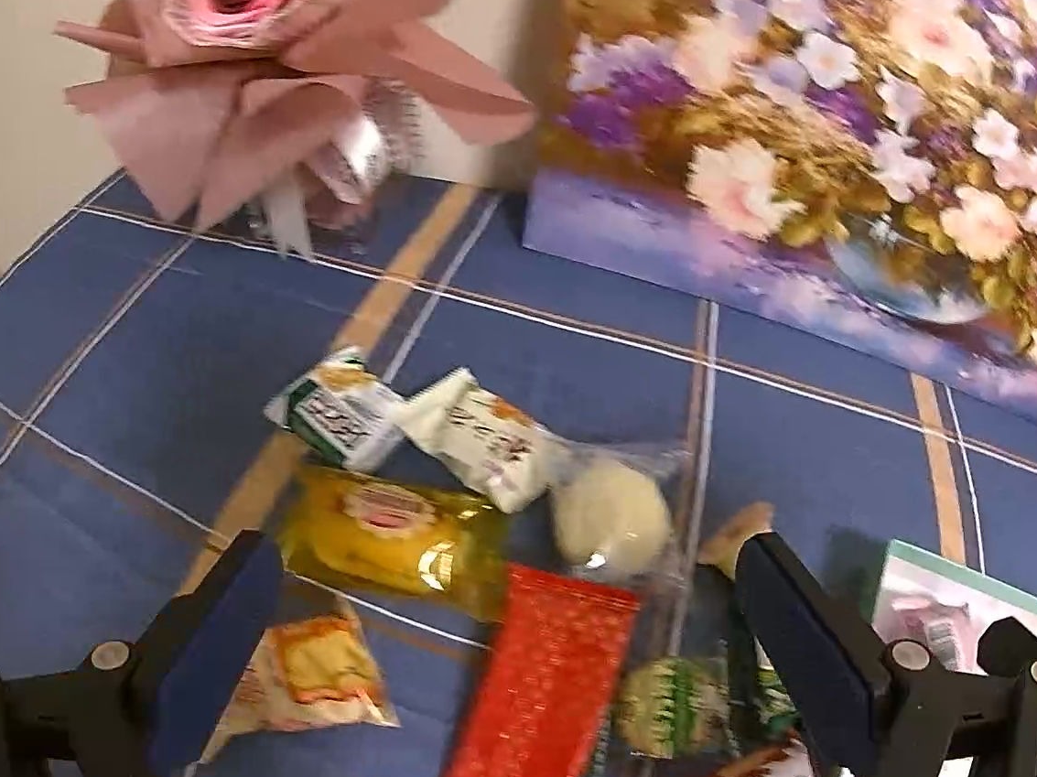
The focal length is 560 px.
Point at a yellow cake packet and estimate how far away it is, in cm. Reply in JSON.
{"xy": [352, 528], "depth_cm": 23.7}
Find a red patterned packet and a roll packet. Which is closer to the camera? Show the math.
Red patterned packet: pixel (525, 743), depth: about 19.9 cm
Roll packet: pixel (337, 404), depth: about 29.4 cm
Comparison: 19.9 < 29.4
Closer: red patterned packet
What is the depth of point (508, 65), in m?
0.414
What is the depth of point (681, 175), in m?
0.369
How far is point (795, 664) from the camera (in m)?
0.079
